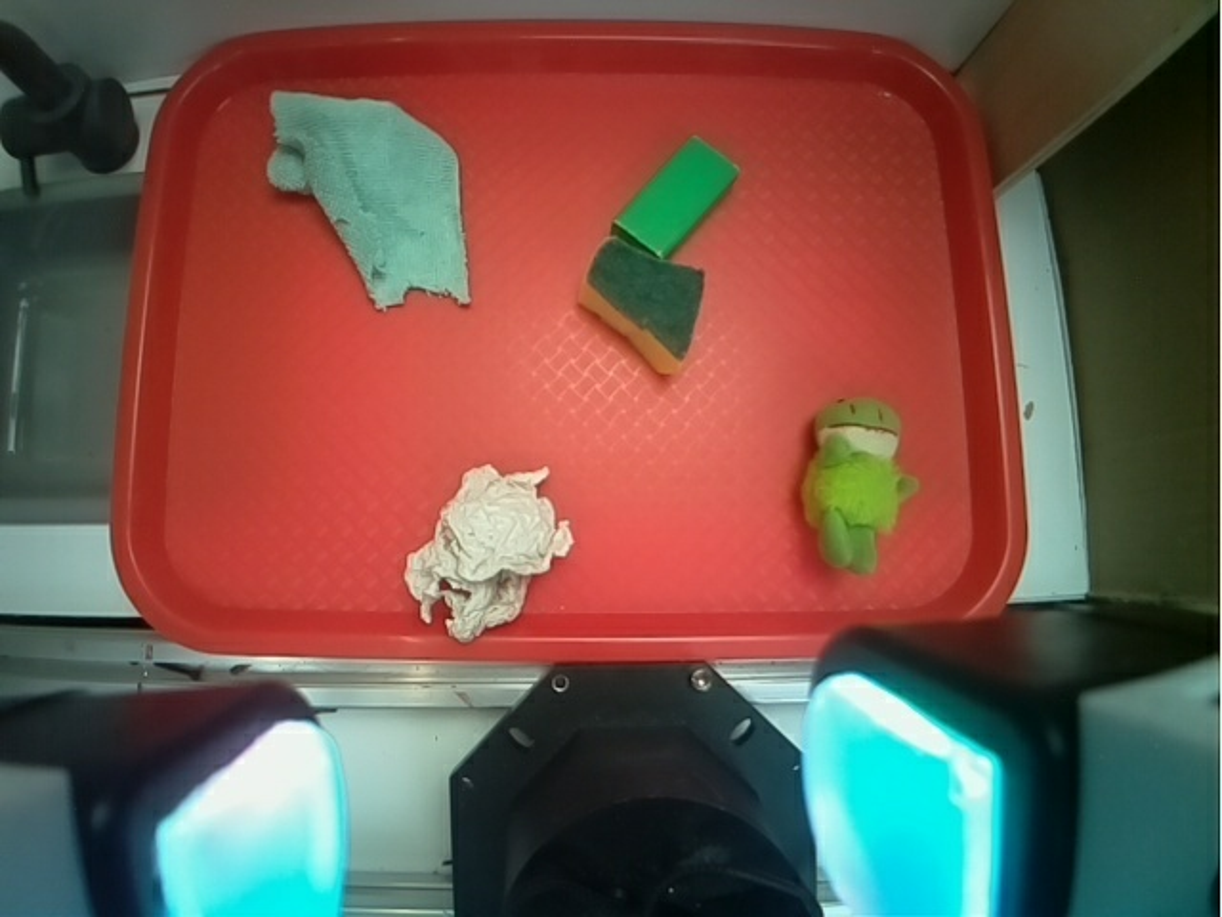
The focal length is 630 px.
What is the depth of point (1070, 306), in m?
0.30
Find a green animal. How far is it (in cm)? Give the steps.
Position in the image: (854, 486)
Opposite edges: (843, 568), (877, 400)
Apparent span = sqrt((877 - 843)^2 + (568 - 400)^2) = 171 px
Physical span ≈ 7.3 cm
Distance = focal length * physical span / apparent span = 630 * 7.3 / 171 = 26.9 cm
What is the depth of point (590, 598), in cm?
27.9
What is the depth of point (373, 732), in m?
0.27
